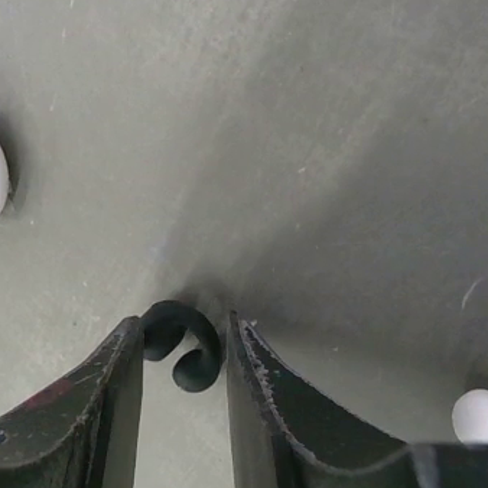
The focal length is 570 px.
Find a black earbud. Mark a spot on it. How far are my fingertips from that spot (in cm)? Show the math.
Where the fingertips would meet: pixel (186, 328), depth ~ 14.9 cm
Black earbud: pixel (166, 319), depth ~ 15.6 cm
Forward = object depth - fingertip depth = 15.6 - 14.9 = 0.7 cm
Right of the fingertips ~ -0.6 cm
Down from the fingertips ~ -0.1 cm
Distance = sqrt(forward**2 + right**2 + down**2) = sqrt(0.7**2 + (-0.6)**2 + (-0.1)**2) = 0.9 cm
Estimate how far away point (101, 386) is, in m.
0.10
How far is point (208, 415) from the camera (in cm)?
16.8
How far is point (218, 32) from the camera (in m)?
0.14
